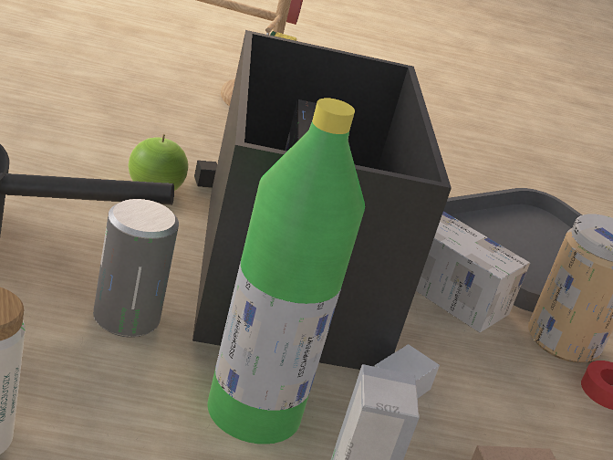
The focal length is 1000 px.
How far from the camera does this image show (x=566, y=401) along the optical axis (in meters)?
1.054

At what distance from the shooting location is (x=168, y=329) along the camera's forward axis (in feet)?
3.282

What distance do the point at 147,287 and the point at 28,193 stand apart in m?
0.162

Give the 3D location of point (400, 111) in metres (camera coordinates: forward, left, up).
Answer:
(1.161, -0.108, 0.137)

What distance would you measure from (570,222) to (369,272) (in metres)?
0.546

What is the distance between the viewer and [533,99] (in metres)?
1.832

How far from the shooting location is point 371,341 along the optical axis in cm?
100.0

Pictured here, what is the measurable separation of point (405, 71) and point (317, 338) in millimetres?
433

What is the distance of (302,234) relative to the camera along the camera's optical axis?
781 millimetres

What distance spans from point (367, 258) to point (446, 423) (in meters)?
0.181

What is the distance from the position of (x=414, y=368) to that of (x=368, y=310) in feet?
0.240

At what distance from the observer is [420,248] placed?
0.945 m

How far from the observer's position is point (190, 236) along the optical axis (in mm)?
1159

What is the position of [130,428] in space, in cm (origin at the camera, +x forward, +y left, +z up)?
(87.0, 15.2, -17.2)

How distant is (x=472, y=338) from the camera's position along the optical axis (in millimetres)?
1114

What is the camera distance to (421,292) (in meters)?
1.165

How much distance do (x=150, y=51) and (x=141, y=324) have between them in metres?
0.747

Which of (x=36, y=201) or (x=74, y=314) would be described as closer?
(x=74, y=314)

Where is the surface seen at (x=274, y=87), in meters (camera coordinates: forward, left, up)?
(1.172, 0.038, 0.167)
